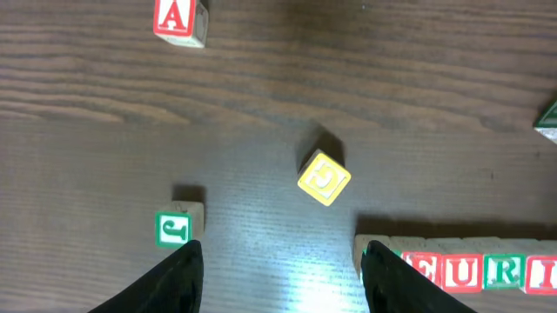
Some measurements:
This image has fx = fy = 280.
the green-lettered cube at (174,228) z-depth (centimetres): 22.4
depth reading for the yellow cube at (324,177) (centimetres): 21.2
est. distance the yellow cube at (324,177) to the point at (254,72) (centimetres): 10.4
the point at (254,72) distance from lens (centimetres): 23.5
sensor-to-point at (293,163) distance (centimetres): 24.2
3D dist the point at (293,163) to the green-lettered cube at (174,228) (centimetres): 11.0
